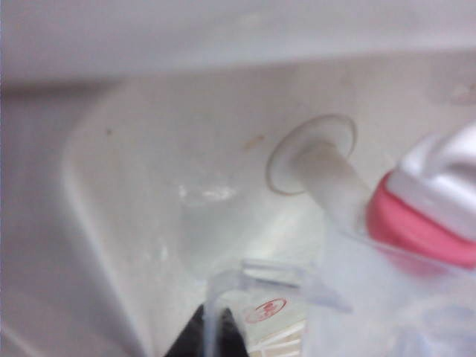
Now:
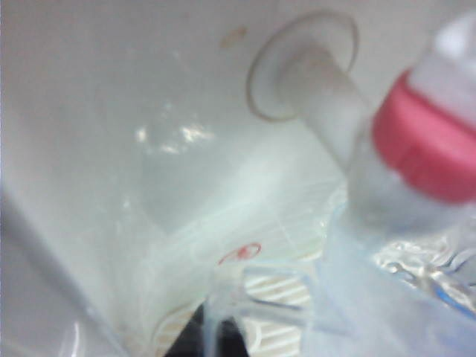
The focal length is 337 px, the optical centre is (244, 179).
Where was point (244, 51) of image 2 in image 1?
[263, 150]
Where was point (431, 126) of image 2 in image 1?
[405, 220]
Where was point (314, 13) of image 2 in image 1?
[317, 118]
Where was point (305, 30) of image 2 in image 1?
[311, 129]
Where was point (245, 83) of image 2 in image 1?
[265, 171]
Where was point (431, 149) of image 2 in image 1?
[406, 237]
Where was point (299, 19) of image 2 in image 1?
[305, 123]
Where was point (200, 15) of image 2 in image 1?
[229, 131]
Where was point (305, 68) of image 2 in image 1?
[313, 157]
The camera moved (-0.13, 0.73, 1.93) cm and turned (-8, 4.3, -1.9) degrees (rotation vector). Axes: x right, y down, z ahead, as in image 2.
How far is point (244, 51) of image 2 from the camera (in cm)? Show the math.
Match in image 1: (263, 150)
Lens distortion: small
Without the rotation = (263, 150) rotated by (8, -4.3, 1.9) degrees = (240, 102)
Parallax in y = 102 - 51 = 51 px
Pixels from centre = 102 - 179 = -77 px
Depth = (focal length * move down - pixels from centre * move ahead) / parallax = (337 * 0.73 - (-77) * 1.93) / 51 = (246.01 - (-148.61)) / 51 = 394.62 / 51 = 7.7 cm
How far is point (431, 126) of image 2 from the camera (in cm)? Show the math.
Match in image 1: (405, 220)
Lens distortion: small
Without the rotation = (405, 220) rotated by (8, -4.3, 1.9) degrees = (373, 177)
Parallax in x = 373 - 431 = -58 px
Pixels from centre = 373 - 244 = 129 px
Depth = (focal length * move right - pixels from centre * move ahead) / parallax = (337 * (-0.13) - 129 * 1.93) / (-58) = (-43.81 - 248.97) / (-58) = -292.78 / (-58) = 5.0 cm
